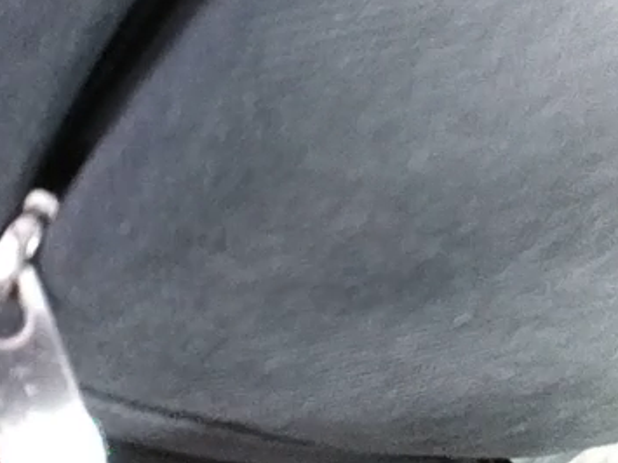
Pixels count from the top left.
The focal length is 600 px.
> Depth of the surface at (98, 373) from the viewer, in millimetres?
approximately 80 mm
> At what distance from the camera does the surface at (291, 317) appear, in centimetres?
approximately 7.7 cm
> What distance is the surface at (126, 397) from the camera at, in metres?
approximately 0.082 m
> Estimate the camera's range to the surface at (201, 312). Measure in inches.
approximately 3.0 in
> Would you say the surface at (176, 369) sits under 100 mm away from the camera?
yes
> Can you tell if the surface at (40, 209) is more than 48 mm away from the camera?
yes
